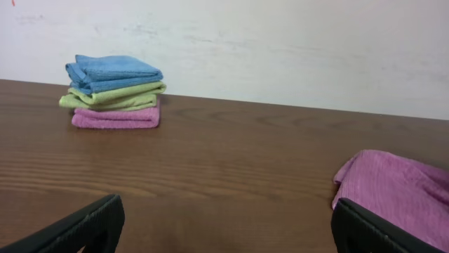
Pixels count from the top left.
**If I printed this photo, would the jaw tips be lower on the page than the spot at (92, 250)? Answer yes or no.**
No

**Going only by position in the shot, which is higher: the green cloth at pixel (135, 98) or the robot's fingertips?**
The green cloth at pixel (135, 98)

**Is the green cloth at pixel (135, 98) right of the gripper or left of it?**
Left

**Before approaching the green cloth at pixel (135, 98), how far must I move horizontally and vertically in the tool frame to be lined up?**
18.5 cm left, 7.8 cm down

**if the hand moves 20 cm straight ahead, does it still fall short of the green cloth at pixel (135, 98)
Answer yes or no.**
Yes

